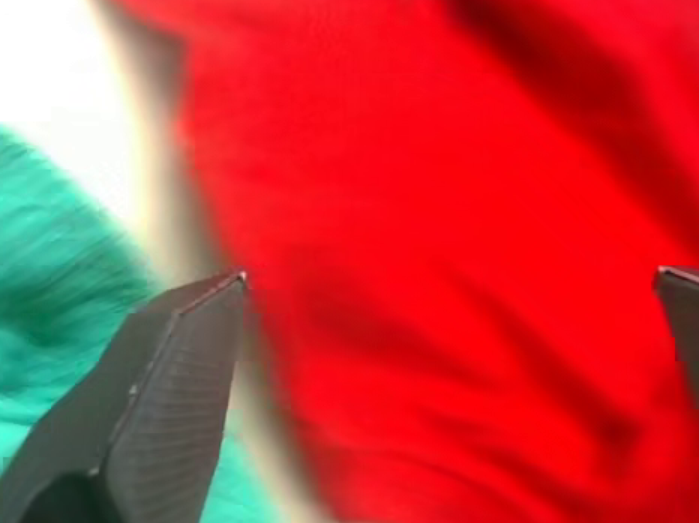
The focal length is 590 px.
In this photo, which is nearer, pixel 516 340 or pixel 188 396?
pixel 188 396

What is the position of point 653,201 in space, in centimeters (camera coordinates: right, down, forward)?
(10.5, -2.1, 19.7)

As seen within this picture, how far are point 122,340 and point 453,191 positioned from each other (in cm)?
12.1

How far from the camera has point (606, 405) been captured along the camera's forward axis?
0.165m

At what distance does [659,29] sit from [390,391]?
179 millimetres

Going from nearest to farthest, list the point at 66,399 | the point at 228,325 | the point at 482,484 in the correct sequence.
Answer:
the point at 66,399 → the point at 228,325 → the point at 482,484

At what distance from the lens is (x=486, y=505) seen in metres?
0.165

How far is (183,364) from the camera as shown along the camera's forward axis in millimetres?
73

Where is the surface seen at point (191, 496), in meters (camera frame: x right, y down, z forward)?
(-0.020, 0.029, 0.075)

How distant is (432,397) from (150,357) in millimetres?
100

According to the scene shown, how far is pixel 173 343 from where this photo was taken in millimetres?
71

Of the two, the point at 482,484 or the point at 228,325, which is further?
the point at 482,484

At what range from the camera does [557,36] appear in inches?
7.72

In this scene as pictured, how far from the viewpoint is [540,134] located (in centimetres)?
19.3

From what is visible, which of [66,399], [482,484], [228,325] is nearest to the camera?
[66,399]

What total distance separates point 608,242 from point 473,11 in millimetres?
89

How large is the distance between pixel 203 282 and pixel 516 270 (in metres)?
0.107

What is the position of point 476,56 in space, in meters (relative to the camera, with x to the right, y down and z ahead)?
(0.042, -0.068, 0.191)

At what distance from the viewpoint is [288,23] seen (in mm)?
158

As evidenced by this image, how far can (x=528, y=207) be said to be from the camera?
182mm

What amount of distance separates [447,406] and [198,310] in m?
0.094

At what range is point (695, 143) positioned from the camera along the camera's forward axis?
20.3cm

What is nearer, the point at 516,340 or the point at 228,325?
the point at 228,325
